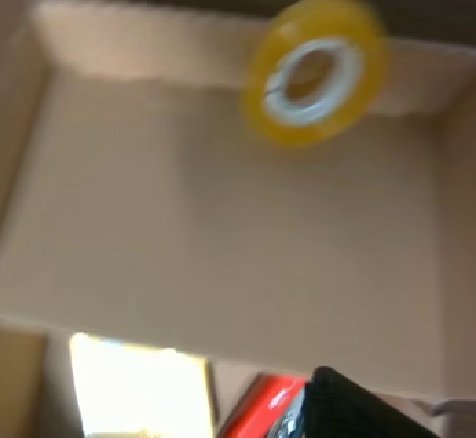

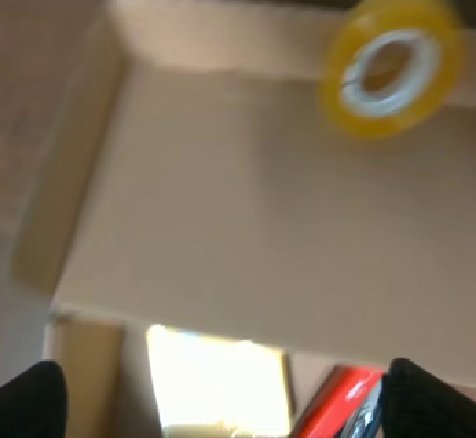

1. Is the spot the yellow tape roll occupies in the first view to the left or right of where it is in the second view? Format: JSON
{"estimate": "left"}
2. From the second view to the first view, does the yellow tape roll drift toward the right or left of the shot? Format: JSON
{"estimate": "left"}
